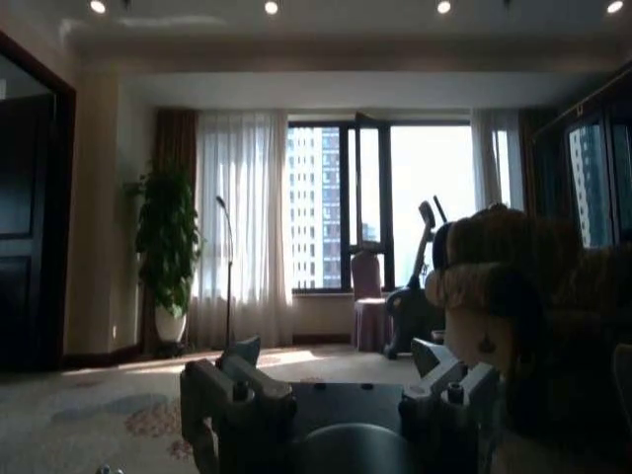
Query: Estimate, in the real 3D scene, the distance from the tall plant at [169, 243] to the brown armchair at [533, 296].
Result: 3.17 m
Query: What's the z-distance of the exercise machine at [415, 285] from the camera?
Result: 3.37 m
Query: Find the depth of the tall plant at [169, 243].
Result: 3.33 m
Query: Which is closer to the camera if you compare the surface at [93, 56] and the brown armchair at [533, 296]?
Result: The brown armchair at [533, 296]
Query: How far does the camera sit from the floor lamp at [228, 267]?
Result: 4.04 m
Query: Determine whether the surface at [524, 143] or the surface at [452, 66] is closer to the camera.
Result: The surface at [452, 66]
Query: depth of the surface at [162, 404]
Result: 2.05 m
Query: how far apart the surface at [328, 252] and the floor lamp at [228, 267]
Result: 1.31 m
